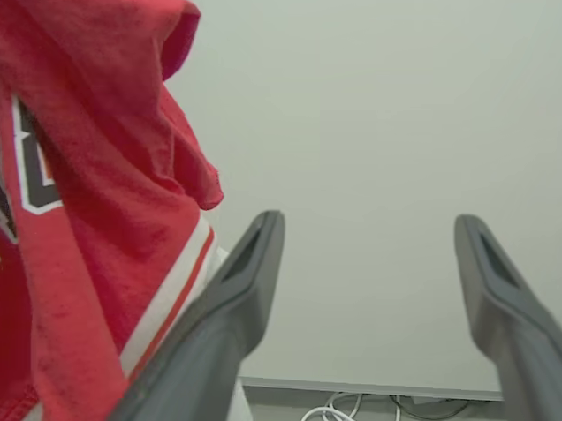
Operator: How far does the camera sit from the point at (443, 411) (centimetres)? Just the number.
Robot: 80.8
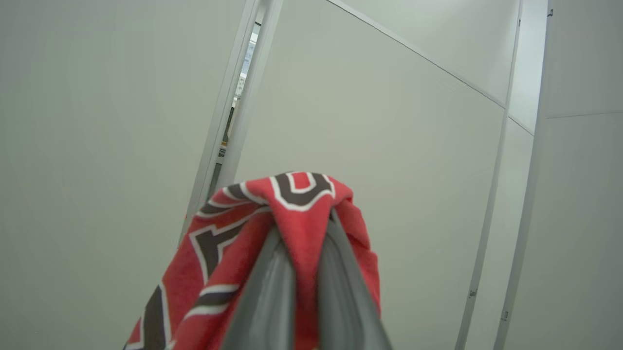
Operator: How far does the camera sit from the point at (484, 54) (centimetres)? Just the number.
Robot: 85.1
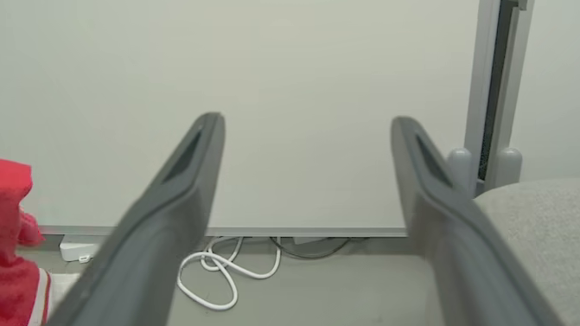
Operator: How far does the camera sit from the point at (110, 273) (centimetres)? Just the number.
Robot: 7.0
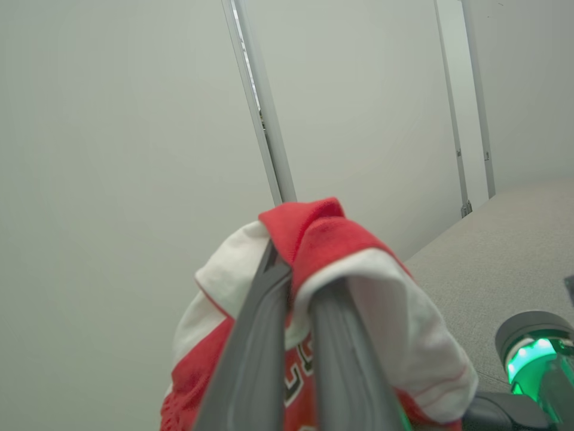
Operator: How far does the camera sit from the point at (353, 163) (centimetres)? Just the number.
Robot: 95.4
